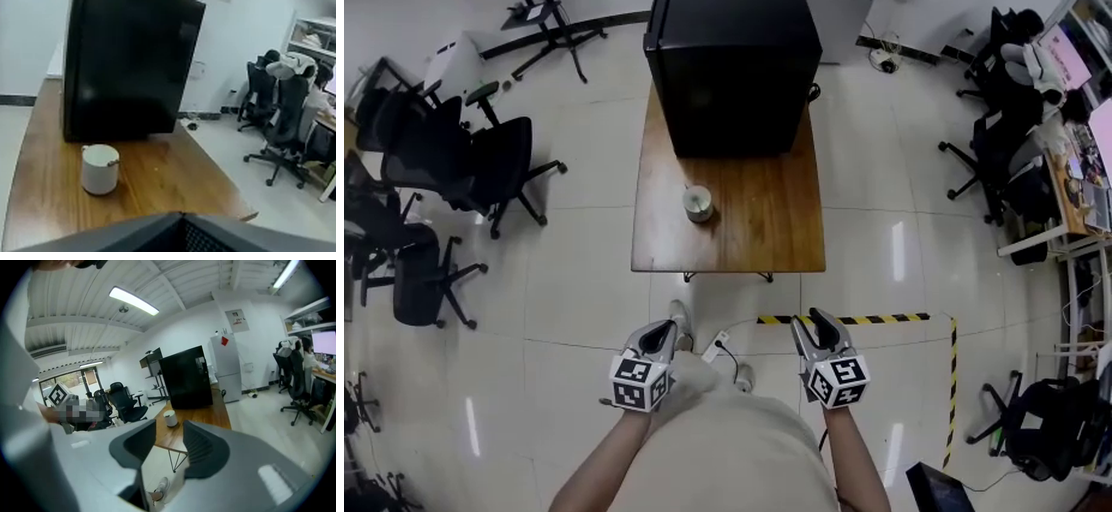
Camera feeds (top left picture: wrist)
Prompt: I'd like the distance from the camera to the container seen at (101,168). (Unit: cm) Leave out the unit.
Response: 42.6

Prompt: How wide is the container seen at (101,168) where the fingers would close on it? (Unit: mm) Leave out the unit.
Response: 80

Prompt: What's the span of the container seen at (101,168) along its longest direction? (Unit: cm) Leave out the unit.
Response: 11.6

